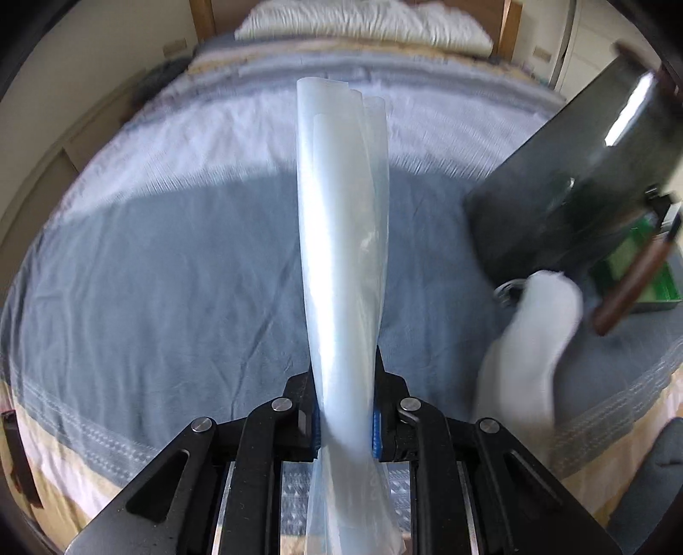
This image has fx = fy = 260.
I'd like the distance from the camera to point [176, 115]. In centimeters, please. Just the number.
39.3

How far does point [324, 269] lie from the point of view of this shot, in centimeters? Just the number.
9.1

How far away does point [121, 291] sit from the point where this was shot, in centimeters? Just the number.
19.7

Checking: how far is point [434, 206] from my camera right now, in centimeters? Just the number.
24.0

